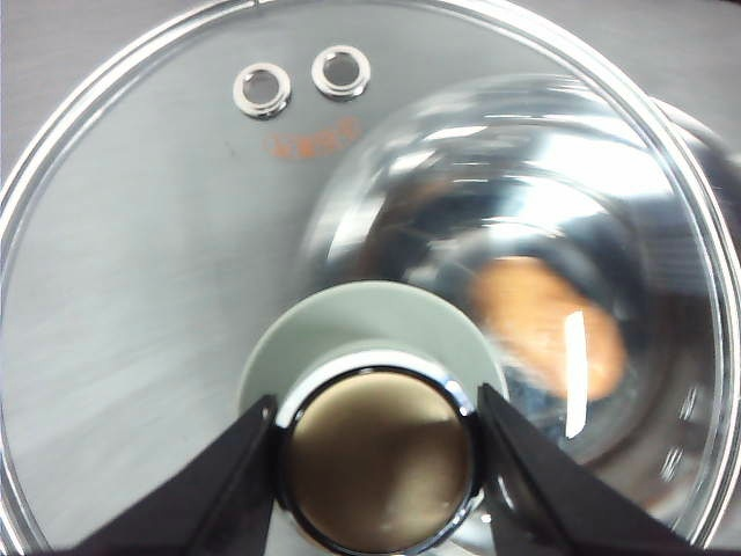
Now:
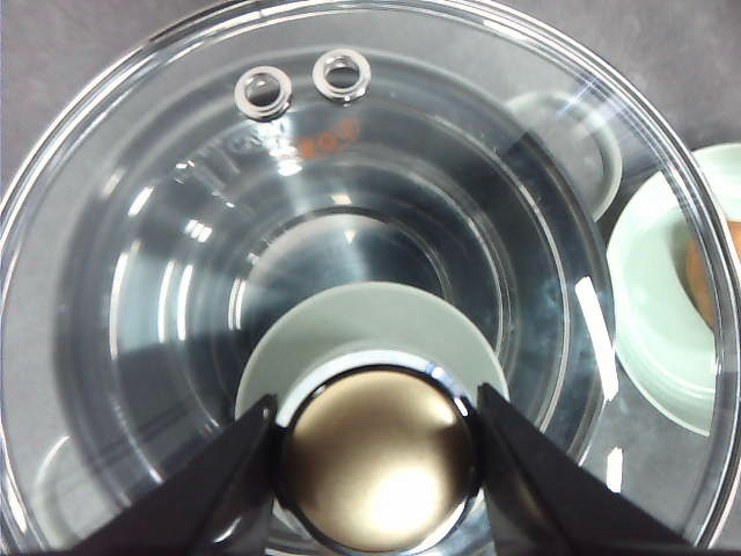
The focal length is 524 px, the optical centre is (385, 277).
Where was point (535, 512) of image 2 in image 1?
on the gripper
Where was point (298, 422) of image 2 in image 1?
moved
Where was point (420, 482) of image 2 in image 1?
moved
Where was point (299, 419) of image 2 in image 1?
moved
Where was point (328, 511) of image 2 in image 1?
moved
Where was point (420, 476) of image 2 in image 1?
moved
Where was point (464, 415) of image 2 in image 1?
moved
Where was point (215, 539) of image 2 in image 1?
on the gripper
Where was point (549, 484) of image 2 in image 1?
on the gripper
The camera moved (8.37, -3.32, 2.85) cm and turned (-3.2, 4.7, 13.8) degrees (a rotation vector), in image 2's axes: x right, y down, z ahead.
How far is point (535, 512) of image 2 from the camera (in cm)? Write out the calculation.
In image 1: it moves with the camera, so can't triangulate
Depth by eye ≈ 7.4 cm
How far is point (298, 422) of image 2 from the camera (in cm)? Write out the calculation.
In image 1: it moved, so can't triangulate
Depth by eye ≈ 9.8 cm
